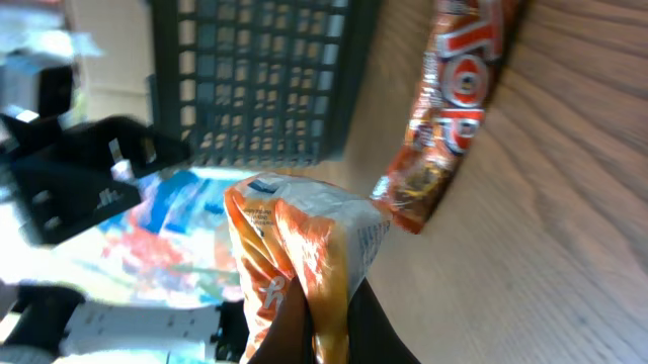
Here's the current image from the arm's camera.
the surface at <552, 150> depth estimate - 14.9 cm.
range to the surface at <268, 37> - 41.7 cm.
distance camera to the surface at <614, 47> - 12.7 cm.
depth at the surface at <577, 323> - 13.0 cm.
the surface at <131, 22> vs the surface at <592, 120> closest - The surface at <592, 120>.
